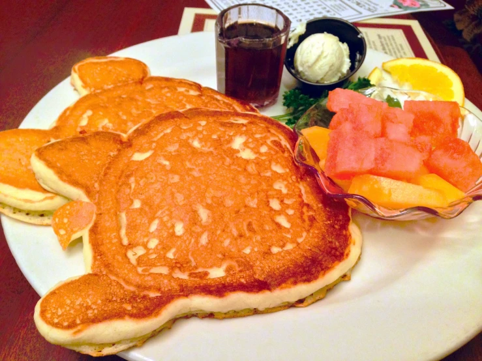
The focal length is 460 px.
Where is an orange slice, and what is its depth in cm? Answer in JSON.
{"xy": [427, 77], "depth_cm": 31.4}
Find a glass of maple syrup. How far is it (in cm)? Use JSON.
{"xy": [251, 52], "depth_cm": 29.0}
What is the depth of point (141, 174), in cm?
24.3
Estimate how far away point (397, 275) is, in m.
0.232
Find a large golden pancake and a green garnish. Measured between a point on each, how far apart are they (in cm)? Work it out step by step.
Large golden pancake: at (191, 229), depth ≈ 22.6 cm
Green garnish: at (306, 102), depth ≈ 30.2 cm
Difference across the image ≈ 10.2 cm
Depth difference = 30.2 - 22.6 = 7.6 cm
Total distance = √(difference across the image² + depth difference²) = √(10.2² + 7.6²) = 12.7 cm
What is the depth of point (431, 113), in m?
0.247
